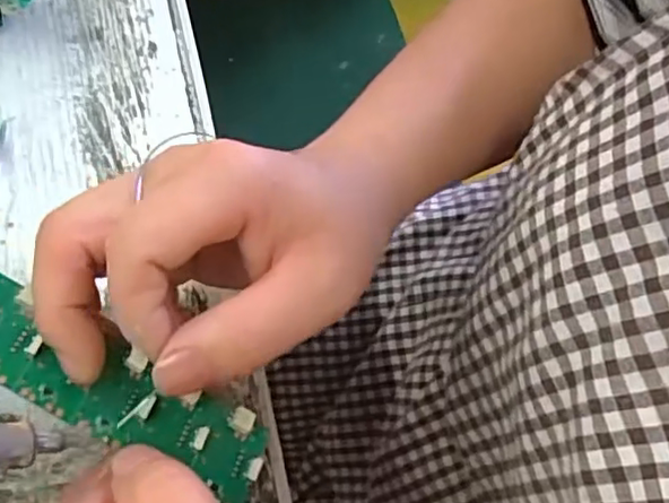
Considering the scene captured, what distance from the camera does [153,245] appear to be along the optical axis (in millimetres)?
193

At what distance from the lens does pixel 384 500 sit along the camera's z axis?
1.383ft

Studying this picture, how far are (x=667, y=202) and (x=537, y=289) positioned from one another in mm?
56

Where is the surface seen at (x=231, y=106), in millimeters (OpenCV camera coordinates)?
(-168, -234, 1115)

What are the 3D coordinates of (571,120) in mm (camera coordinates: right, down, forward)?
(85, -49, 274)

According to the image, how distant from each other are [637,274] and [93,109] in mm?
229

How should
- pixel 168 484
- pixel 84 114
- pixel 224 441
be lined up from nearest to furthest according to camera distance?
pixel 168 484
pixel 224 441
pixel 84 114

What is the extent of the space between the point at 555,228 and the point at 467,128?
7.5 cm

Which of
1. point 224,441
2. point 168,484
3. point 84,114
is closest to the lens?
point 168,484

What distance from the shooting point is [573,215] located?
250 millimetres

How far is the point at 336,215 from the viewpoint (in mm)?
229

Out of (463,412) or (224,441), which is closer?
(224,441)

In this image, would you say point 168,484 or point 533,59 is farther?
point 533,59

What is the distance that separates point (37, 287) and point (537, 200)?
17.7 centimetres

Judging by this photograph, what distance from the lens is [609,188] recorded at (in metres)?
0.239

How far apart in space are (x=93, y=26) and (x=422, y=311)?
0.258 m

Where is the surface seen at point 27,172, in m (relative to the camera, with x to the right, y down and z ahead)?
(-0.137, -0.035, 0.298)

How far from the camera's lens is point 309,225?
21.6 cm

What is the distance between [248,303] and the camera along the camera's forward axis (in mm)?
209

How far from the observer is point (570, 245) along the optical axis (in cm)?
24.8

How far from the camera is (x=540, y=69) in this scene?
0.327m

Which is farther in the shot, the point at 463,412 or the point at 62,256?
the point at 463,412

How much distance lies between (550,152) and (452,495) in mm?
195
